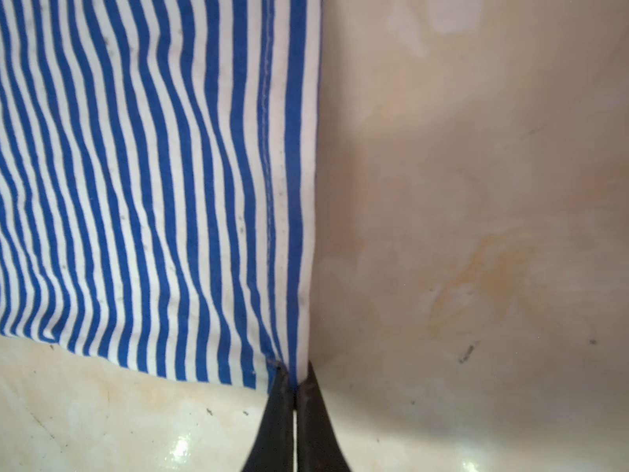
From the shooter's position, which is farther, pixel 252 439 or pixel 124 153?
pixel 252 439

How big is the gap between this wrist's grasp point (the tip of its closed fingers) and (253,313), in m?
0.025

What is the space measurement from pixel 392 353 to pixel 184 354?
0.081 m

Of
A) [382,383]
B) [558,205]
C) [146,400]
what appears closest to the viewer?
[558,205]

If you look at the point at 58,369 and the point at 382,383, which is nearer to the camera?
the point at 382,383

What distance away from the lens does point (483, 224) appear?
0.079 meters

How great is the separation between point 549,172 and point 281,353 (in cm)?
9.4

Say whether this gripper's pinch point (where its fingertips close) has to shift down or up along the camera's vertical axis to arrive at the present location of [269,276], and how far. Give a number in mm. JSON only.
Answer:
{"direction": "up", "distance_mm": 34}

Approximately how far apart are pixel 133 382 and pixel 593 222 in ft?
0.583

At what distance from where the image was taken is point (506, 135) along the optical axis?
73 millimetres

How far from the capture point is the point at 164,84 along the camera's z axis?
0.266ft

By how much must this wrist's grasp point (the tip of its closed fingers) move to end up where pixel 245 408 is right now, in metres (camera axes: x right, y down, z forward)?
(-0.021, 0.020, 0.015)

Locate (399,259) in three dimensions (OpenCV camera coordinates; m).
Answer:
(0.026, 0.007, 0.086)

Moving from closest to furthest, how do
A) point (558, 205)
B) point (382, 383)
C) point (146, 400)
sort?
point (558, 205), point (382, 383), point (146, 400)

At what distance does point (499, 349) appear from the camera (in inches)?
3.40

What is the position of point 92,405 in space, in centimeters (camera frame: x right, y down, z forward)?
(-11.4, 8.1, 13.0)

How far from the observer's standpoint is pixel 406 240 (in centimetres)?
8.4

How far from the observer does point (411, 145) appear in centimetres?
7.8

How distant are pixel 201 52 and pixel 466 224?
0.305ft

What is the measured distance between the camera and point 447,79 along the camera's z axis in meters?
0.073

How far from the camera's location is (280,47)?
7.5cm

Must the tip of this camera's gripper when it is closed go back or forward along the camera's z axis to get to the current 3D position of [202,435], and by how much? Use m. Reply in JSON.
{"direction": "forward", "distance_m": 0.023}

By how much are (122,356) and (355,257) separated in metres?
0.110

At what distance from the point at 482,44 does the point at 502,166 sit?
3.0 cm

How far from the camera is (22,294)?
0.117 meters

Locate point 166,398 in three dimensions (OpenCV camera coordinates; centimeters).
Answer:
(-6.8, 6.9, 11.8)

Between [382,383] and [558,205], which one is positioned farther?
[382,383]
